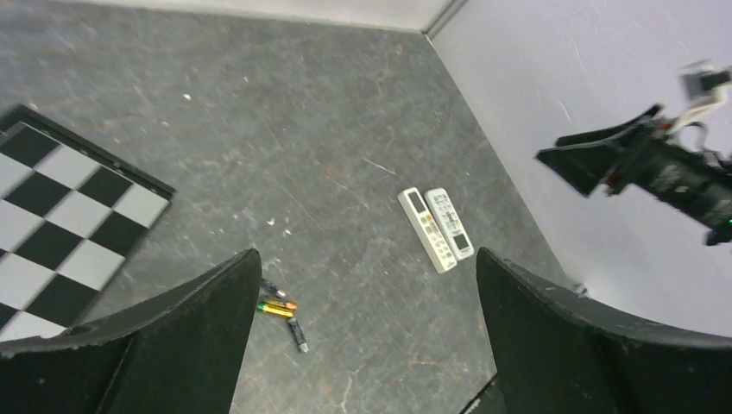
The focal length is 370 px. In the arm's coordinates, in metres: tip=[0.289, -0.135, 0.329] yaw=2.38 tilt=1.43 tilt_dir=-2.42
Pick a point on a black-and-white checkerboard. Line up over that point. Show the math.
Black-and-white checkerboard: at (82, 204)
Going straight down, the gripper lands at: (208, 359)
Offset right in the image ≈ -0.145 m
Offset up in the image ≈ 0.120 m
Image right, in the arm's axes = (cos(yaw), sin(yaw)) = (cos(2.38), sin(2.38)) = (-0.724, 0.690)
Image up, in the arm's axes = (-sin(yaw), cos(yaw)) = (-0.690, -0.724)
Move = offset right × image right + offset up × image up = -0.145 × (-0.724, 0.690) + 0.120 × (-0.690, -0.724) = (0.022, -0.187) m
Goal = tip + move = (0.289, -0.135) + (0.022, -0.187) = (0.311, -0.322) m
Distance to move = √(0.022² + (-0.187)²) = 0.188 m
Lined up to begin with (within 0.02 m)? 0.188 ≥ 0.02, so no
